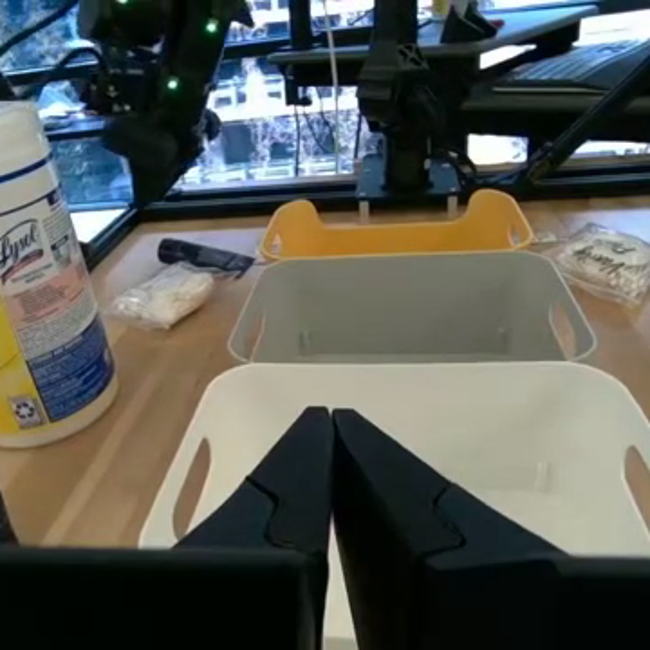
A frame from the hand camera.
> Quick check: is the blue label at (x=73, y=371) too wide for fingers that open to 10 cm?
No.
> Consider the blue label at (x=73, y=371). Is the white tray at (x=526, y=430) to its right or its left in the image?
right
